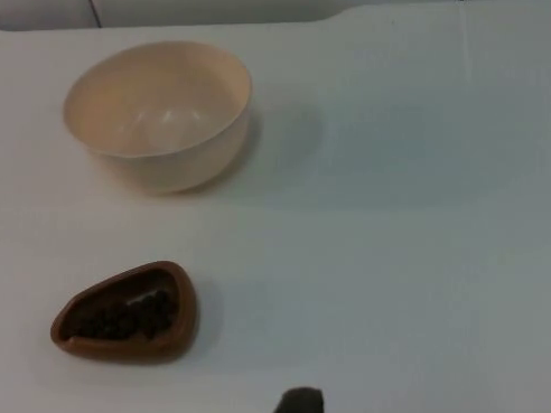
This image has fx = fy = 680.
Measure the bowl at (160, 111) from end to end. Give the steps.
Actual size ~ 14.1 cm
Opposite edges: (64, 117), (248, 117)
Size in the image = 248 - 64 = 184 px
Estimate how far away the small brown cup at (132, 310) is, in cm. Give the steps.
Actual size ~ 9.2 cm
Opposite edges: (60, 313), (196, 308)
Size in the image = sqrt((196 - 60)**2 + (313 - 308)**2) = 136 px
Depth = focal length * actual size / size in the image = 680 * 9.2 / 136 = 46.0 cm
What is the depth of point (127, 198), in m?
0.56
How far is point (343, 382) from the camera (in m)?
0.44
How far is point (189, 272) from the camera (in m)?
0.51
